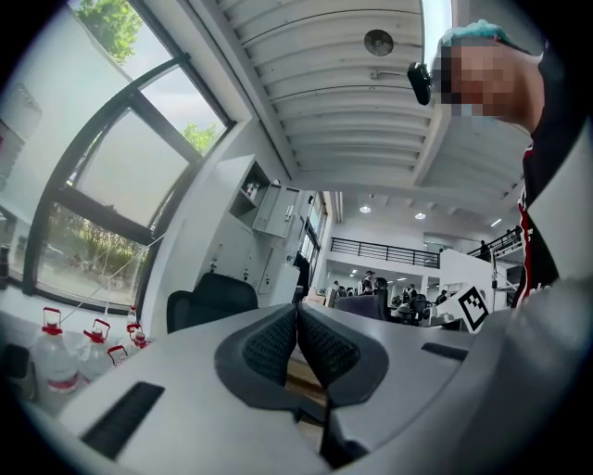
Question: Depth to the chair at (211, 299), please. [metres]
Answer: 0.618

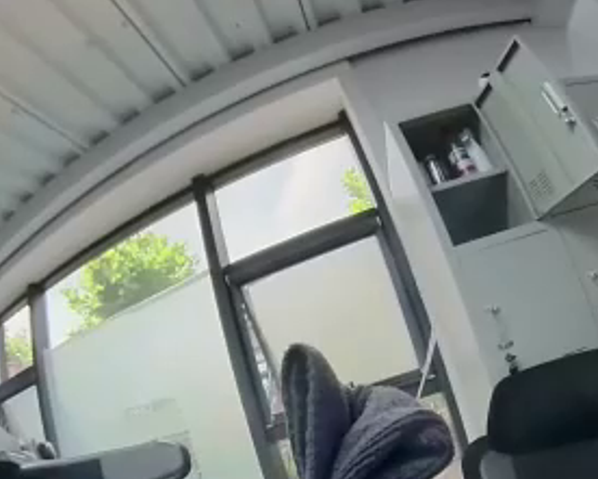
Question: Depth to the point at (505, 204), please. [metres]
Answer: 0.991

